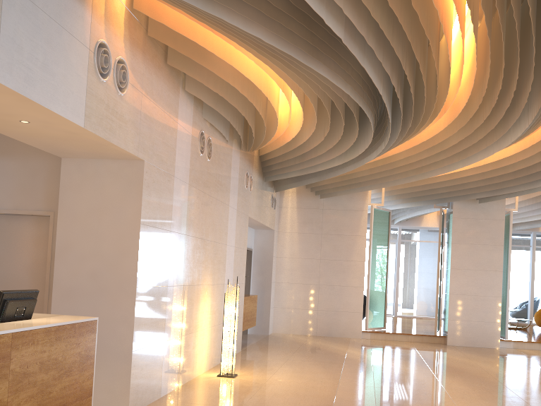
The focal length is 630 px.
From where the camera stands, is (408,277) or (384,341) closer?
(384,341)

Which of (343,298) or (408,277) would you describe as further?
(408,277)

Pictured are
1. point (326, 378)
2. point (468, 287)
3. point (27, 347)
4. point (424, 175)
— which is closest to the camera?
point (27, 347)

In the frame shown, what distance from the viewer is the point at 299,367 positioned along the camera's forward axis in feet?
33.2

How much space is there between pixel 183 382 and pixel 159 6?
4.63m

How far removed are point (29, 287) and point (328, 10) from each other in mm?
4318

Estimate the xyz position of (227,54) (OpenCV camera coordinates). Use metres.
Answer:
(-0.49, -1.70, 7.38)

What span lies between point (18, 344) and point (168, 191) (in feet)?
10.8

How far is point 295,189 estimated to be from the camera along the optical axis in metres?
16.2

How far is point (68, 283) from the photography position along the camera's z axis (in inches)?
255

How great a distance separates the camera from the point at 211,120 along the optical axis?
354 inches

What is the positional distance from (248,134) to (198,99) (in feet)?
11.4

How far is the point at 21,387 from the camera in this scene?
4273 millimetres

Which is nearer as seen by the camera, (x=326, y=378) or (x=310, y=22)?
(x=310, y=22)

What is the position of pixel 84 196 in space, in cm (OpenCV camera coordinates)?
(-192, -6, 657)

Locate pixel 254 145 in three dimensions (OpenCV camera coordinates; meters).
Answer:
(-0.31, -1.10, 12.06)

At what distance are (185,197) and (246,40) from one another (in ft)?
8.11

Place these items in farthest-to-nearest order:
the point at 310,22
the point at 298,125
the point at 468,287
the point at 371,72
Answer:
the point at 468,287, the point at 298,125, the point at 371,72, the point at 310,22

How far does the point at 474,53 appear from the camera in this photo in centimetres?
770

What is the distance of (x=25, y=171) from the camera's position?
692cm

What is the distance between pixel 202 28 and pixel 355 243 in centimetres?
981

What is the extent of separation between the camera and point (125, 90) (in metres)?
5.98

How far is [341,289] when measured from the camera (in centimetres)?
1576
